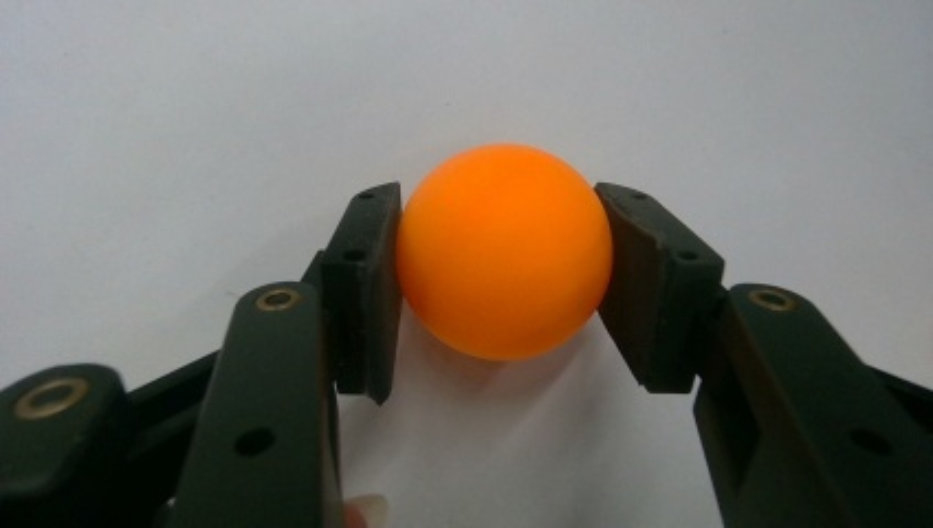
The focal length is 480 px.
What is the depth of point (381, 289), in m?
0.082
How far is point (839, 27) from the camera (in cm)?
16.9
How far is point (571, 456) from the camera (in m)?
0.100
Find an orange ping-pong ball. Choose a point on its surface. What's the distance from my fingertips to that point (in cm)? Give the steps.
Where the fingertips would meet: pixel (487, 243), depth ≈ 10.8 cm
Orange ping-pong ball: pixel (502, 249), depth ≈ 8.0 cm
Forward = object depth - fingertip depth = 8.0 - 10.8 = -2.8 cm
Right of the fingertips ≈ 0.1 cm
Down from the fingertips ≈ 0.2 cm
Distance = √(forward² + right² + down²) = √((-2.8)² + 0.1² + 0.2²) = 2.8 cm
